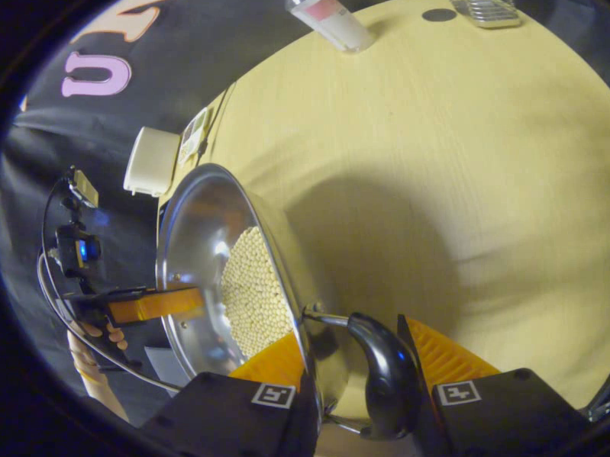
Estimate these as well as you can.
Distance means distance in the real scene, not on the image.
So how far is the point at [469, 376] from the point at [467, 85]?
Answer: Approximately 292mm.
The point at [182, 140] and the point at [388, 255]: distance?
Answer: Approximately 792mm.
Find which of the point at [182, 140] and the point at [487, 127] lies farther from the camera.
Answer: The point at [182, 140].
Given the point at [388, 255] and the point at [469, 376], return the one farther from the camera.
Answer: The point at [388, 255].
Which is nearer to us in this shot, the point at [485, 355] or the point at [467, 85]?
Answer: The point at [485, 355].
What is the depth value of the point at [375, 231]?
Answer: Approximately 240mm.
